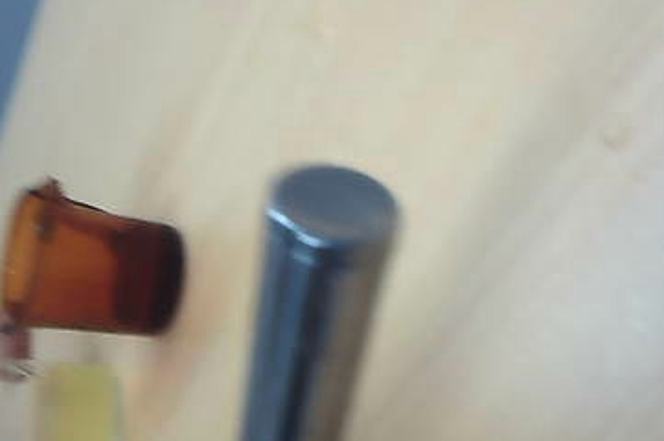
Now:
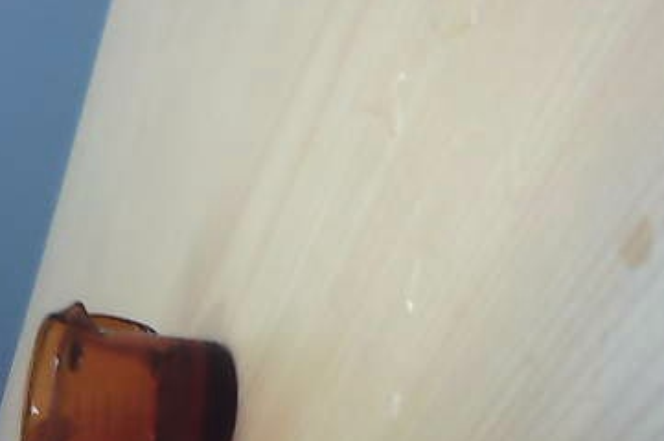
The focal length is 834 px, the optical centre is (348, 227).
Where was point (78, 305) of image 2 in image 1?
[53, 183]
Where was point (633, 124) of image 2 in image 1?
[490, 43]
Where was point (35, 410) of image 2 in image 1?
[13, 271]
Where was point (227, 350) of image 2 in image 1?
[176, 231]
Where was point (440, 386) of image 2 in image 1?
hidden
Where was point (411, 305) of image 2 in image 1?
hidden
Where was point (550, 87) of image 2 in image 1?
[439, 15]
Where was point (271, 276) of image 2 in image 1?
[216, 169]
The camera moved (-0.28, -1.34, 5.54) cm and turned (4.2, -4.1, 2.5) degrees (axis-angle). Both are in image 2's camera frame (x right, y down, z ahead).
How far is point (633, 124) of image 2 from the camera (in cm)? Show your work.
Same point in image 1: (490, 43)
Lens distortion: small
Corrected for the turn = (490, 43) rotated by (-4.2, 4.1, -2.5) degrees = (543, 97)
Shift in x = 543 - 633 = -90 px
Pixels from centre = 543 - 348 = 195 px
Depth = (focal length × move right - pixels from centre × move ahead) / shift = (834 × (-0.28) - 195 × 5.54) / (-90) = (-233.52 - 1080.3) / (-90) = -1313.82 / (-90) = 14.6 cm
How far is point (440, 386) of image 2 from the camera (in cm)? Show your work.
Same point in image 1: hidden, so can't triangulate
Estimated depth ≈ 18.7 cm
